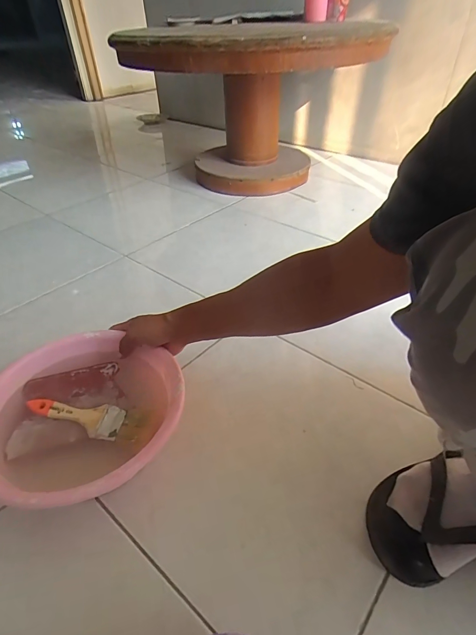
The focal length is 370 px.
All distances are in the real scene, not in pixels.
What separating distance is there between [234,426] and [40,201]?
1098mm

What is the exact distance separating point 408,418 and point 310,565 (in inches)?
9.93

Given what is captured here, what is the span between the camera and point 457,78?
1.112 m

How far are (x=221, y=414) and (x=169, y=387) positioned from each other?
3.86 inches

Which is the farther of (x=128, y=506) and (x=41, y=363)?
(x=41, y=363)

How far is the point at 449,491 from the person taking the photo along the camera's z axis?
43.5 centimetres

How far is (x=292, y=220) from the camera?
112.3 centimetres

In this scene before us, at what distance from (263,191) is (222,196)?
13.9cm

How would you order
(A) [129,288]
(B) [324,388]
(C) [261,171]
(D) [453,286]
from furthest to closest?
1. (C) [261,171]
2. (A) [129,288]
3. (B) [324,388]
4. (D) [453,286]

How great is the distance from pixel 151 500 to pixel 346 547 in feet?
0.799

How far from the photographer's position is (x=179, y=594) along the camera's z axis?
399 mm

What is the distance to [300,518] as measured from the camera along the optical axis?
18.27 inches

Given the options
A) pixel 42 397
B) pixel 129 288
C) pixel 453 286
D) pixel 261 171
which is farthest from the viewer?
pixel 261 171

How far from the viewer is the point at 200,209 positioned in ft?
3.916

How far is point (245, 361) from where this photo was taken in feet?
2.172

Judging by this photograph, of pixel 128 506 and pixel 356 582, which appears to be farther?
pixel 128 506

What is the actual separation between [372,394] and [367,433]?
75 millimetres

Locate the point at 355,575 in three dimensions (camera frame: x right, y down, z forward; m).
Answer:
(0.130, 0.287, 0.414)

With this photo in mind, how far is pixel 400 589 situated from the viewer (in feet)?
1.321

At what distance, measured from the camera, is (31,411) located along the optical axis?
0.526 metres

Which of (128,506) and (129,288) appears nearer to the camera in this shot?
(128,506)

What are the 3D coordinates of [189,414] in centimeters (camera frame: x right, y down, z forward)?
(-7.5, 15.1, 57.9)

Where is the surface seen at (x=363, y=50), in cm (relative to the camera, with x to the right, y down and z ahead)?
(29.4, -62.6, 87.3)
